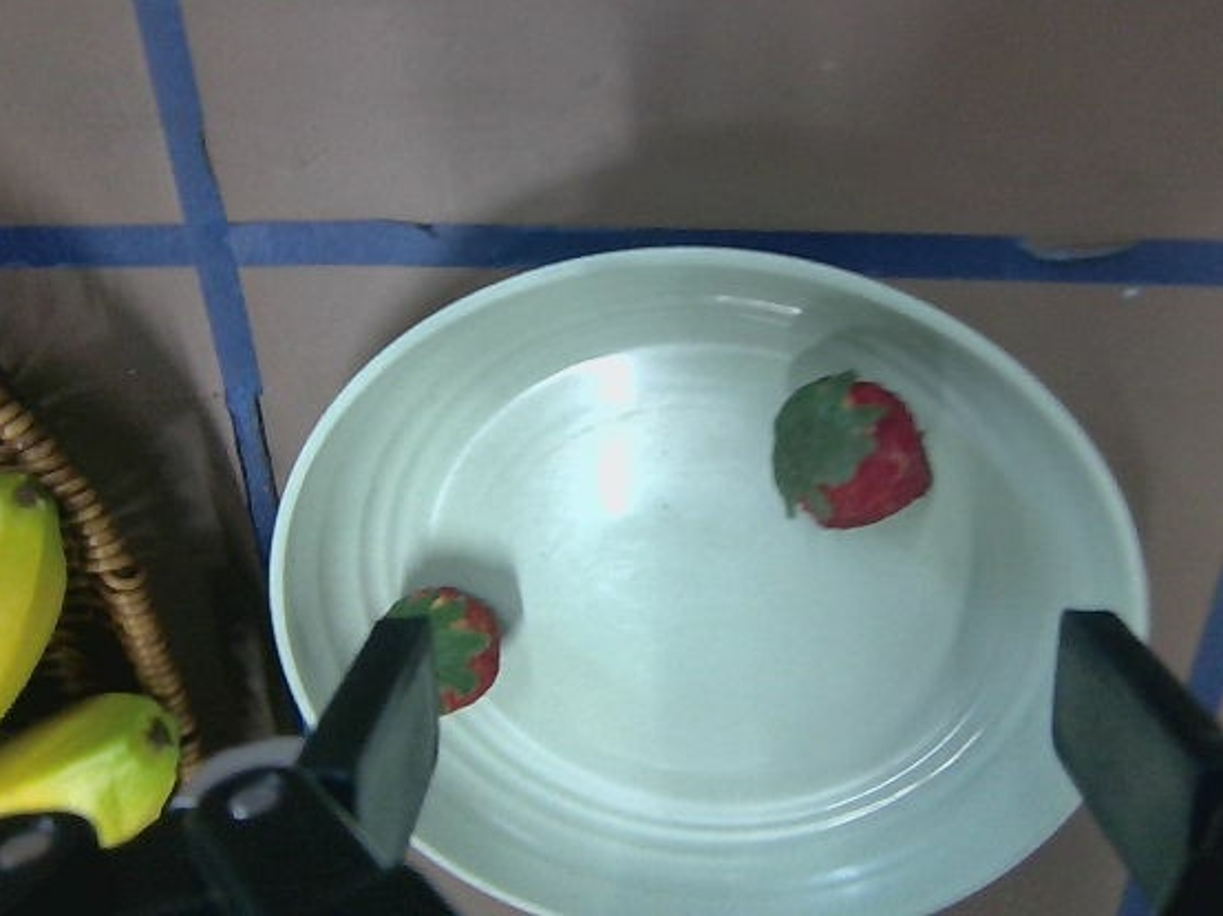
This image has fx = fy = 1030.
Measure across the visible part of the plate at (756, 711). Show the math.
Physical span: about 18.7 cm
Edges: (272, 581), (1144, 581)
Apparent span = 1144 - 272 = 872 px
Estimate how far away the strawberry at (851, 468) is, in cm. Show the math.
Physical span: about 3.0 cm
Edges: (821, 378), (869, 521)
Apparent span = sqrt((869 - 821)^2 + (521 - 378)^2) = 151 px
Depth = focal length * physical span / apparent span = 1030 * 3.0 / 151 = 20.5 cm
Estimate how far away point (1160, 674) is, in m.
0.122
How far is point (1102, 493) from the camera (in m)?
0.205
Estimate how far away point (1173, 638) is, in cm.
24.8
